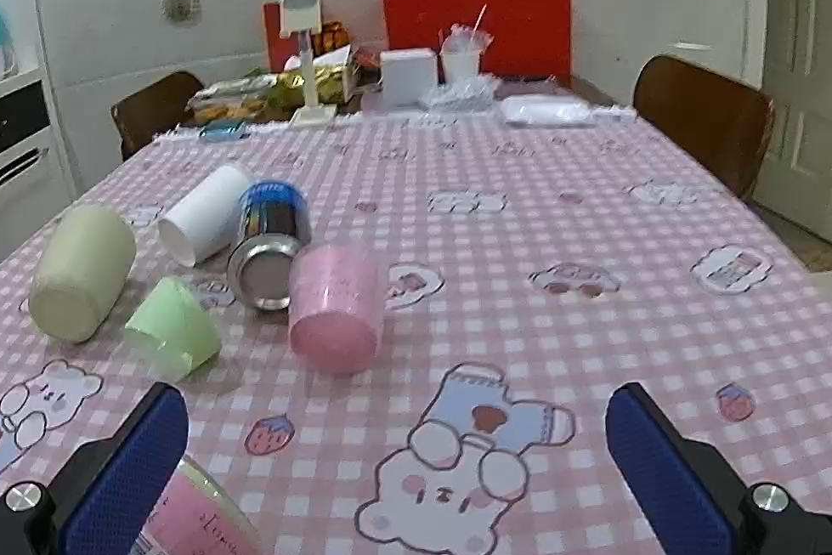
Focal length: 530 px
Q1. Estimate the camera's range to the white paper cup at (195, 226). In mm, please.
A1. ~433 mm

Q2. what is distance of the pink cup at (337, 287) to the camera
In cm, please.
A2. ~31.1 cm

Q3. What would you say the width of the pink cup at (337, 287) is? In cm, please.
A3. ~5.7 cm

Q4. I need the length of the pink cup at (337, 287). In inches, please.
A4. ~3.2 in

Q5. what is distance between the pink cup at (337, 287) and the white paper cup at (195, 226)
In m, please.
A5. ~0.189 m

